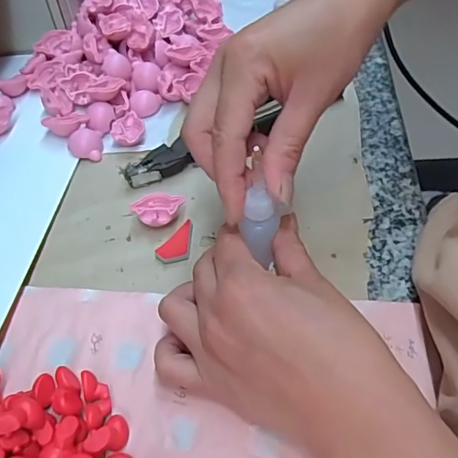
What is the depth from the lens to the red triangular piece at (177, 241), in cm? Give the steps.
Edges: (156, 258), (192, 225)
True span across the line of sight: about 3.3 cm
Apparent span = sqrt((192 - 156)^2 + (258 - 225)^2) = 49 px
Focal length: about 480 px
Distance from the camera = focal length * true span / apparent span = 480 * 3.3 / 49 = 32.3 cm
